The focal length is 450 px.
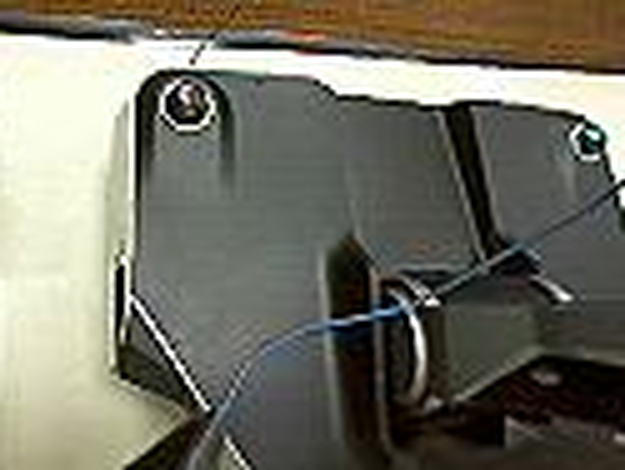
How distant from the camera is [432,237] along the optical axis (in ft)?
1.824

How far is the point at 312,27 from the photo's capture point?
0.885 m

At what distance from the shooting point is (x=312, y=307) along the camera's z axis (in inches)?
17.45

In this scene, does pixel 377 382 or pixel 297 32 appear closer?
pixel 377 382

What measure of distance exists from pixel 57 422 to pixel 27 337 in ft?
0.419

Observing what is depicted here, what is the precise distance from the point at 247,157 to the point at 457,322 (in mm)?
267

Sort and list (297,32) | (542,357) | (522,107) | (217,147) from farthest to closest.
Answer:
(297,32), (522,107), (217,147), (542,357)

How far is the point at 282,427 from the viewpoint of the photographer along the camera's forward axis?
1.308 ft

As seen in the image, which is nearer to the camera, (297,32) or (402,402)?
(402,402)

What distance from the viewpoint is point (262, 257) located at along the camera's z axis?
455mm

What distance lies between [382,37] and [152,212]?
27.42 inches

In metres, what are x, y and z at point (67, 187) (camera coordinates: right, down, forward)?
(-0.381, -0.074, 0.683)

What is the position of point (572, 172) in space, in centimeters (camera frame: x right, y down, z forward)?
(34.7, -8.4, 63.1)

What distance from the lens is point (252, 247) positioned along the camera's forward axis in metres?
0.456

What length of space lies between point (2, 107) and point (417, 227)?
648mm

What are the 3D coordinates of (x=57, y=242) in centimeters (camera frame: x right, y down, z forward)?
(-38.2, 1.1, 65.6)

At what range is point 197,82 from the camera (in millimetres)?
470

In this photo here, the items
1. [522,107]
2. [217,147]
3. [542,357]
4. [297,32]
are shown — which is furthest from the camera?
[297,32]

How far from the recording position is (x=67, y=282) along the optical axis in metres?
0.654

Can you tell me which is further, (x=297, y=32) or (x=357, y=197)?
(x=297, y=32)

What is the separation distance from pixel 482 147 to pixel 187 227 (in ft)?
1.261

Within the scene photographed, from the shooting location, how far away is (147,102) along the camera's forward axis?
452 millimetres

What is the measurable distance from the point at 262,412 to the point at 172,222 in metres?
0.197
